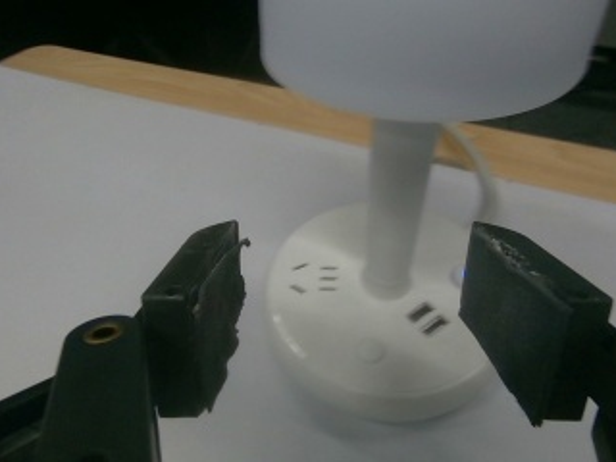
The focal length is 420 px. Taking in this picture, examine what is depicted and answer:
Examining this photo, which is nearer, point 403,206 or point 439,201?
point 403,206

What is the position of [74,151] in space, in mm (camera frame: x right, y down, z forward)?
(-191, -65, 341)

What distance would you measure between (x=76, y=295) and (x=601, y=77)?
6.892 feet

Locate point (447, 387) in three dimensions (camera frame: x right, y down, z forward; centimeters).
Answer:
(5.6, 6.3, 16.6)

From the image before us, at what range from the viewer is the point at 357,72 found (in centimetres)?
9.6

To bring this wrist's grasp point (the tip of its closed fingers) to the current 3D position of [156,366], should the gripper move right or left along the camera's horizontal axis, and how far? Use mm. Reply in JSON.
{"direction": "left", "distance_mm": 36}

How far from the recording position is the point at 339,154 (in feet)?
1.07

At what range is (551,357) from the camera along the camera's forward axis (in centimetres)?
7.0

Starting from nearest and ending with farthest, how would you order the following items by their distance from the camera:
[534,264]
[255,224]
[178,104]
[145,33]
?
[534,264]
[255,224]
[178,104]
[145,33]

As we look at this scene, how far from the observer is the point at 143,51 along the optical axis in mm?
1437

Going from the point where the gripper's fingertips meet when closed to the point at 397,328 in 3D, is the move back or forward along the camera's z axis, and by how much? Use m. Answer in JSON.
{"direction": "forward", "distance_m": 0.072}

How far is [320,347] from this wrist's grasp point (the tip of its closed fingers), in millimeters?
81

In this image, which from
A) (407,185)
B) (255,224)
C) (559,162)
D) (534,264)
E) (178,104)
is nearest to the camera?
(534,264)

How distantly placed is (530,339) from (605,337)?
1.2 centimetres

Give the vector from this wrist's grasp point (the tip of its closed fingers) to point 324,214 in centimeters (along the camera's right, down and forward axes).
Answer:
(0.0, -1.6, 12.3)

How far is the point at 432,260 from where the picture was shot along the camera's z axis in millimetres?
209

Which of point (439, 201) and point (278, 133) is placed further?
point (278, 133)

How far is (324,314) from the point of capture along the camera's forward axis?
0.19 m

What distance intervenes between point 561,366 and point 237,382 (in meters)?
0.16

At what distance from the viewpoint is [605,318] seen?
0.219ft

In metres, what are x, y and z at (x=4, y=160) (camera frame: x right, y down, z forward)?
(-0.244, -0.057, 0.336)

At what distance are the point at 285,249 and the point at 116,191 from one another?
157 millimetres

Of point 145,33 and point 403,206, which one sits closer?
point 403,206

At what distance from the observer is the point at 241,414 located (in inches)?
7.45

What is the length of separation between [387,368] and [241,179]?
0.604ft

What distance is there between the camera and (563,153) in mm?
355

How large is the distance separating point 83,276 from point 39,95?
263mm
